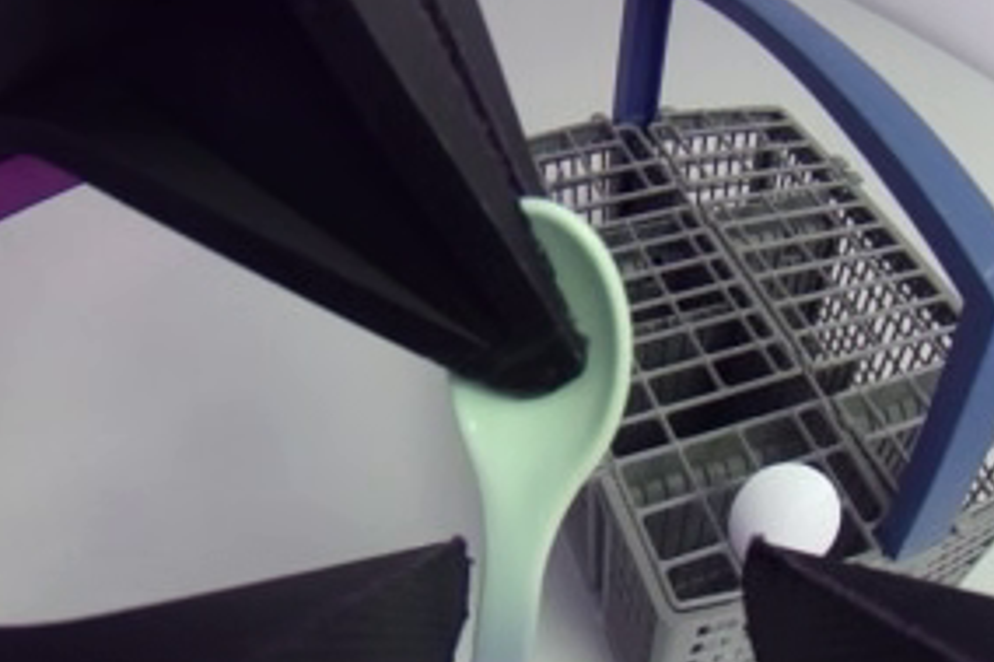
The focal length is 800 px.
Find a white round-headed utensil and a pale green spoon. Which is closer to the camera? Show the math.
White round-headed utensil: pixel (778, 506), depth ≈ 18.3 cm
Pale green spoon: pixel (519, 520), depth ≈ 10.1 cm
Depths: 10.1 < 18.3
Closer: pale green spoon
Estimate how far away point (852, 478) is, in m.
0.224
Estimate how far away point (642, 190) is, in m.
0.309
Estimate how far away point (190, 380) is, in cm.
38.9
